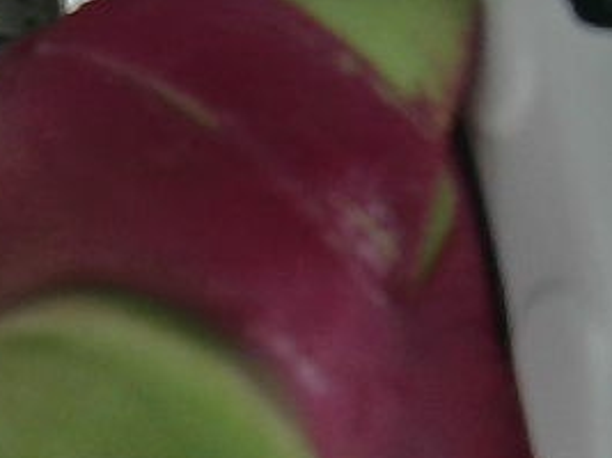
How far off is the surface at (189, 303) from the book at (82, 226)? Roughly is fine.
I don't see the book anywhere in the frame.
Let me check the distance from the surface at (113, 53) to the surface at (239, 420). Roughly is fine.
I get 28 mm.
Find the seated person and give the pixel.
I don't see a seated person.
Give me the depth of the fruit at (173, 413). Roughly is fine.
The fruit at (173, 413) sits about 71 mm away.
Find the real distance, not the image one, between the surface at (464, 147) and the surface at (122, 172). Roughly is fine.
Estimated: 25 mm.
